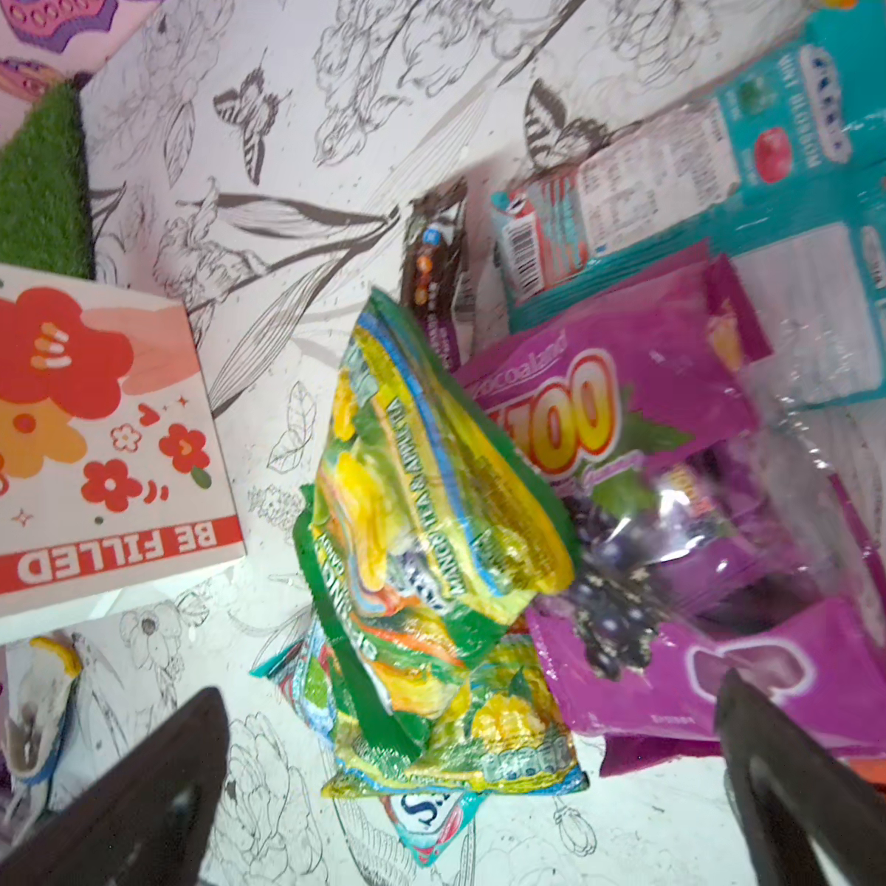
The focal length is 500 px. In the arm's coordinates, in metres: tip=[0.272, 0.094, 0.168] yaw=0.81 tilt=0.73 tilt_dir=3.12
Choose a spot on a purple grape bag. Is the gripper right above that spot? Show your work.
Purple grape bag: at (712, 514)
Where the gripper would land: (611, 602)
Gap right in the picture ≈ 0.035 m
Gap up in the picture ≈ 0.032 m
Picture right, in the arm's axes = (cos(yaw), sin(yaw)) = (cos(0.81), sin(0.81)) = (0.689, 0.724)
Picture up, in the arm's axes = (-sin(yaw), cos(yaw)) = (-0.724, 0.689)
Move = gap right × picture right + gap up × picture up = 0.035 × (0.689, 0.724) + 0.032 × (-0.724, 0.689) = (0.001, 0.047) m
Target = tip + move = (0.272, 0.094) + (0.001, 0.047) = (0.273, 0.141) m
Distance to move = √(0.001² + 0.047²) = 0.047 m
Lined up (within 0.02 m)? 0.047 ≥ 0.02, so no
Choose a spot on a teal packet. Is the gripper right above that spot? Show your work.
Teal packet: at (781, 167)
Where the gripper would land: (611, 602)
Gap right in the picture ≈ 0.055 m
Gap up in the picture ≈ 0.146 m
Picture right, in the arm's axes = (cos(yaw), sin(yaw)) = (cos(0.81), sin(0.81)) = (0.689, 0.724)
Picture up, in the arm's axes = (-sin(yaw), cos(yaw)) = (-0.724, 0.689)
Move = gap right × picture right + gap up × picture up = 0.055 × (0.689, 0.724) + 0.146 × (-0.724, 0.689) = (-0.068, 0.140) m
Target = tip + move = (0.272, 0.094) + (-0.068, 0.140) = (0.204, 0.234) m
Distance to move = √((-0.068)² + 0.140²) = 0.156 m
Lined up (within 0.02 m)? 0.156 ≥ 0.02, so no
